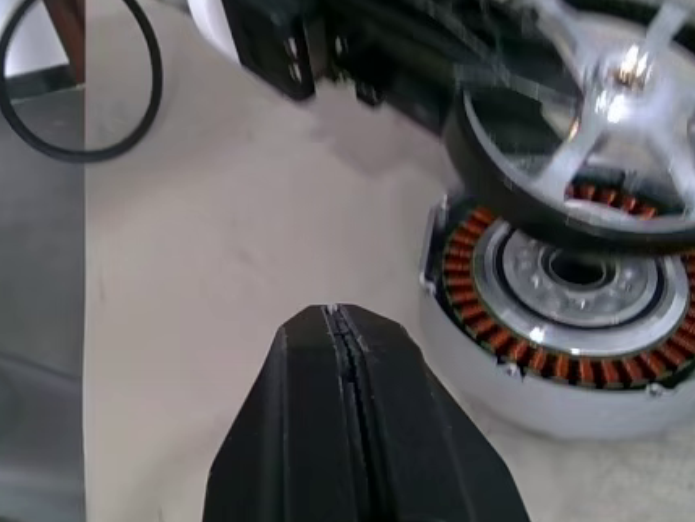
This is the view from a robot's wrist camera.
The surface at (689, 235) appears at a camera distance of 16.2 cm.
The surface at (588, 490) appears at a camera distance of 17.8 cm.
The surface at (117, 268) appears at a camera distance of 23.6 cm.
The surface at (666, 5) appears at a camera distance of 17.2 cm.
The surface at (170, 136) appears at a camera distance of 28.4 cm.
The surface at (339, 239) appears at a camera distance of 23.9 cm.
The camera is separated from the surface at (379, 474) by 6.3 cm.
